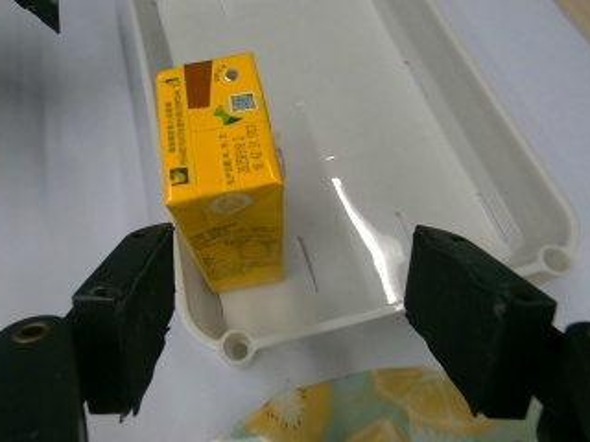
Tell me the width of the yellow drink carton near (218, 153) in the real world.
1.5 in.
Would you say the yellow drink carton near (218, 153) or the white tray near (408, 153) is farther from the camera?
The white tray.
